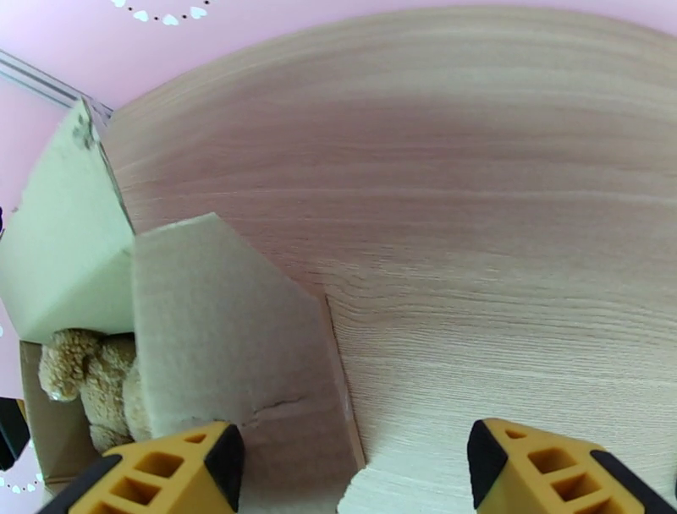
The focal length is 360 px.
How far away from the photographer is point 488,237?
0.221 meters

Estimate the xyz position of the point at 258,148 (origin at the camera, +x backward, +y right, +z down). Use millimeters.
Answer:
(-316, -86, -111)

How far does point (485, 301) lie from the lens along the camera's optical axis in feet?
0.704

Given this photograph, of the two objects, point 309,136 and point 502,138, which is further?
point 309,136

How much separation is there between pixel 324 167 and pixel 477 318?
0.166 metres

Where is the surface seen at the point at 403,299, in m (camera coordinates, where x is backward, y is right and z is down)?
(-0.237, 0.036, 0.022)

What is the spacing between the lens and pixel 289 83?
1.045 ft

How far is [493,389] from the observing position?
20.2cm

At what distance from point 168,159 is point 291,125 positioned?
184 millimetres

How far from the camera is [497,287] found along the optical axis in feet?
0.699

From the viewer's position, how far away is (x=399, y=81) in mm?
269

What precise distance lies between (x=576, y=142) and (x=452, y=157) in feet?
0.321

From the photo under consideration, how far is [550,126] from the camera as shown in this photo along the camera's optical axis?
0.213 m

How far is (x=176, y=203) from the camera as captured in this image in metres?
0.354

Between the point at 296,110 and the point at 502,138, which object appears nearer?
the point at 502,138

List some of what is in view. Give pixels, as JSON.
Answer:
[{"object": "toy", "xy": [85, 380]}, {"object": "box", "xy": [220, 337]}]

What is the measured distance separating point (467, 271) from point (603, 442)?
157 mm

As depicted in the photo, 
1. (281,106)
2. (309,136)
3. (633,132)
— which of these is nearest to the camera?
(633,132)
